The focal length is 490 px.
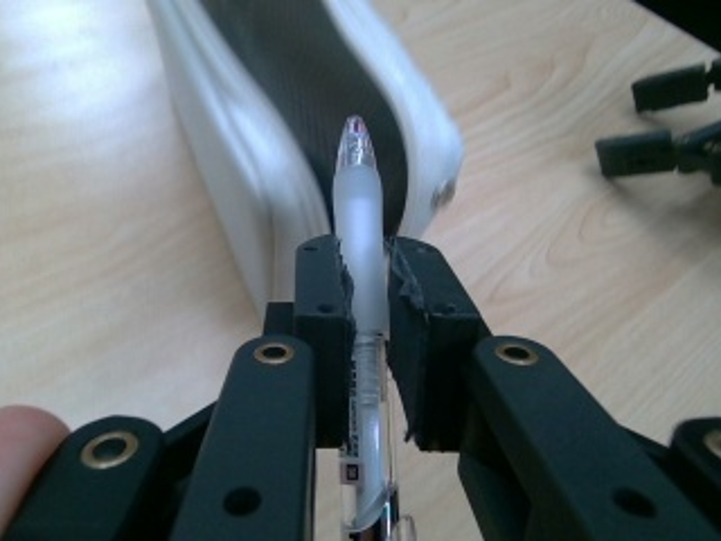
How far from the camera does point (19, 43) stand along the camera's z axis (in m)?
0.29

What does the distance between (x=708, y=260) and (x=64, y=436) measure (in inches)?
13.27

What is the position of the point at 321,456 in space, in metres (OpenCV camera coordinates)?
(-0.016, 0.074, 0.193)

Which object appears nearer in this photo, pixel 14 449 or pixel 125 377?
pixel 14 449

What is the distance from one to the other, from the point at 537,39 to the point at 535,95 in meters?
0.08

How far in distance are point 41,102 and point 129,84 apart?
0.168ft

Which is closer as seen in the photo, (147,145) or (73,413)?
(73,413)

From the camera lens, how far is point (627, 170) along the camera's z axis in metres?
0.30

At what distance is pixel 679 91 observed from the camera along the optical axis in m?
0.34

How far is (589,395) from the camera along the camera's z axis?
2.66 inches

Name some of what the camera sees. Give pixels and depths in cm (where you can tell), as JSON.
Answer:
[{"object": "white pencil case", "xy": [226, 170]}, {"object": "frosted pen", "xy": [359, 204], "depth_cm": 10.4}]

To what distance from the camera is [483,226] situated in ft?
0.92

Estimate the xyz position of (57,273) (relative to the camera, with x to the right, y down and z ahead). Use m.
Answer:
(-0.139, 0.002, 0.212)

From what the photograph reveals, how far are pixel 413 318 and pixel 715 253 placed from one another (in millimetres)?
294

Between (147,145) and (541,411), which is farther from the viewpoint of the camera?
(147,145)

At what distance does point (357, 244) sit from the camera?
3.93 inches

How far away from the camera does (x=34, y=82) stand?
0.28 meters

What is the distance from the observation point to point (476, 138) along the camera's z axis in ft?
1.06
